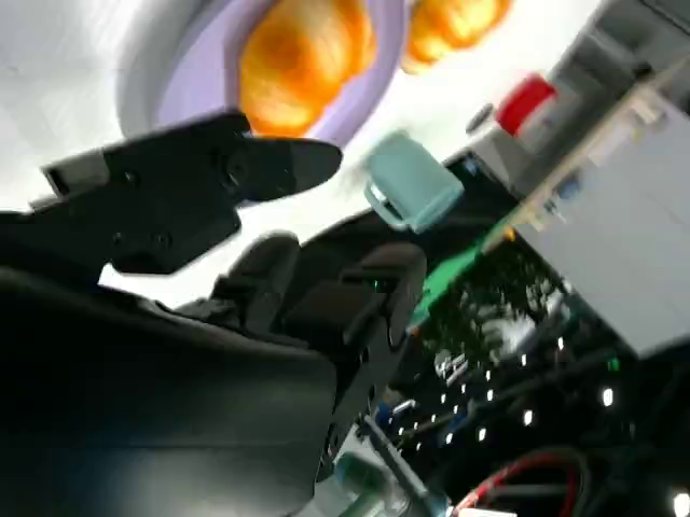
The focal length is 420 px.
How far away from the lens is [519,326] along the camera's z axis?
3938 mm

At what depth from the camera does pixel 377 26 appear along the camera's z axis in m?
0.29

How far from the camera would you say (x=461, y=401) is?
13.653 feet

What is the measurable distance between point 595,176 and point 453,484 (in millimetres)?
3384

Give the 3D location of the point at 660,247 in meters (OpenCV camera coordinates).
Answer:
(1.517, -0.074, 2.014)

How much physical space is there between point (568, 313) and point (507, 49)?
12.519 feet

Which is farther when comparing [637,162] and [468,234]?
[637,162]

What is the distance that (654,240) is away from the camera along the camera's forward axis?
201.4 centimetres

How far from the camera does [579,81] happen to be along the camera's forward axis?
1.91 m

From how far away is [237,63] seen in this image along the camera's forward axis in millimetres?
238

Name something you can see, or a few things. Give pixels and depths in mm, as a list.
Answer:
- plate (177, 85): 215 mm

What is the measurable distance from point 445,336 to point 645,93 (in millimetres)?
2740

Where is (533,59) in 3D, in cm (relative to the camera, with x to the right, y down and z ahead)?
(27.0, -29.3, 60.3)

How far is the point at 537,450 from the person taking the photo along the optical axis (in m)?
3.97

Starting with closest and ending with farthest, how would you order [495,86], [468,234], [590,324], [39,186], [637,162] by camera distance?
[39,186] < [495,86] < [468,234] < [637,162] < [590,324]

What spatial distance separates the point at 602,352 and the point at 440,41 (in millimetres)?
4149

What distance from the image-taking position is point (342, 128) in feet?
1.19

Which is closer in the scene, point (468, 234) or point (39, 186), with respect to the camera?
point (39, 186)
